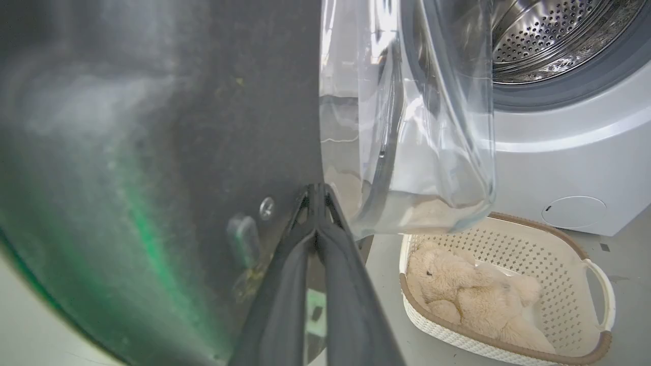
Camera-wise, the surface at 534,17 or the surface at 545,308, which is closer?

the surface at 545,308

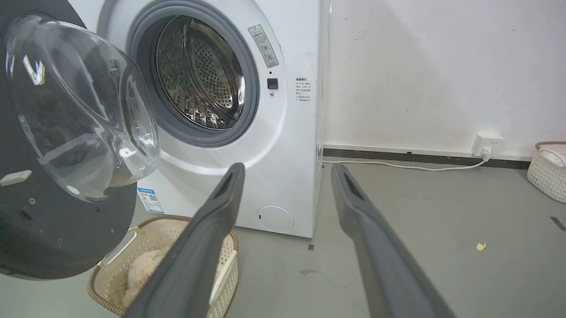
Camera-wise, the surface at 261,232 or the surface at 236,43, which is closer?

the surface at 236,43

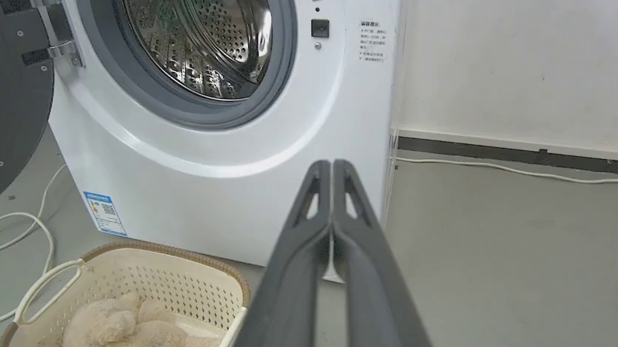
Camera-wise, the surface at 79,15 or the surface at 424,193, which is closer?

the surface at 79,15

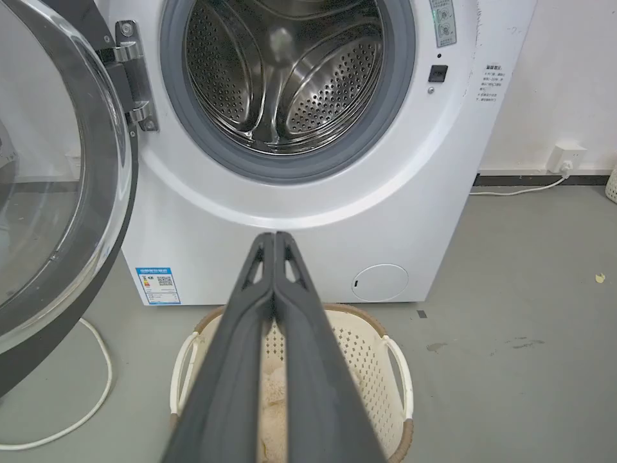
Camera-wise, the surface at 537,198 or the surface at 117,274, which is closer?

the surface at 117,274

